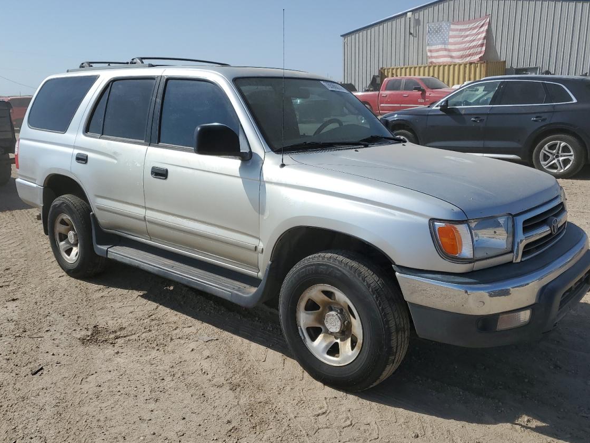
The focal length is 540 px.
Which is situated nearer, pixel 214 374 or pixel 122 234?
pixel 214 374

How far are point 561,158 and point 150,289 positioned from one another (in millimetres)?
7227

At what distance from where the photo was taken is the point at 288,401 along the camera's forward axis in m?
3.14

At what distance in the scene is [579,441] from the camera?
276cm

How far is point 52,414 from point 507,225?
8.87 ft

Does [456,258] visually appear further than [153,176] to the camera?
No

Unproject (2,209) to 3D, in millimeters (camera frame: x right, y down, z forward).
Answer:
(-4713, -195, 8679)

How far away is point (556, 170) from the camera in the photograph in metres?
9.10

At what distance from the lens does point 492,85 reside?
9.69 metres

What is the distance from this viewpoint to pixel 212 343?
3877mm

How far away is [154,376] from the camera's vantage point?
342 cm

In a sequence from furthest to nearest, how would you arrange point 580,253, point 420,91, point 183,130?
point 420,91
point 183,130
point 580,253

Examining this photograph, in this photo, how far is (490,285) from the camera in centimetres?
268

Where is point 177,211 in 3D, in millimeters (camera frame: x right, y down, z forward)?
(-856, -73, 3930)

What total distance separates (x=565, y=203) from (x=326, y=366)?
75.4 inches

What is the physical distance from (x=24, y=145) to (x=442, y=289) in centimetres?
448

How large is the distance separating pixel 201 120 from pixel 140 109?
718mm

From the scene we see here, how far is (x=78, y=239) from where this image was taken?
4.91 meters

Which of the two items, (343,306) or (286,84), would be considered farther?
(286,84)

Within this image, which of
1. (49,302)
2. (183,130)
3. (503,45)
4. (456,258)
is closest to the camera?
(456,258)

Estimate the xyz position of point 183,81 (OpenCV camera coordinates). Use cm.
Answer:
(-83, -105, 405)

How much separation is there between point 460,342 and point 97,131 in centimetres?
344

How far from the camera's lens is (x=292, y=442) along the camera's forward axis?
2774mm
